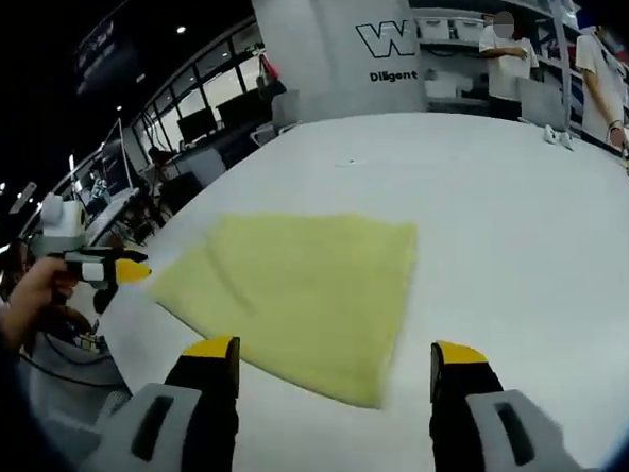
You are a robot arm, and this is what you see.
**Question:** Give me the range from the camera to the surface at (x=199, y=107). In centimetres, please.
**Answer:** ~347.1 cm.

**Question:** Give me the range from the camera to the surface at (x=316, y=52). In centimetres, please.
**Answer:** ~185.0 cm.

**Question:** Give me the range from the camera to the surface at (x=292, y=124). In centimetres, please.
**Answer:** ~194.6 cm.

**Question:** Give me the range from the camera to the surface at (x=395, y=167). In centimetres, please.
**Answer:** ~41.4 cm.

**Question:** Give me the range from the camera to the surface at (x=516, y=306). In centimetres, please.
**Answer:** ~14.1 cm.

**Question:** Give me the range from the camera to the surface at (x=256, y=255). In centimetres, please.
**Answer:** ~31.2 cm.

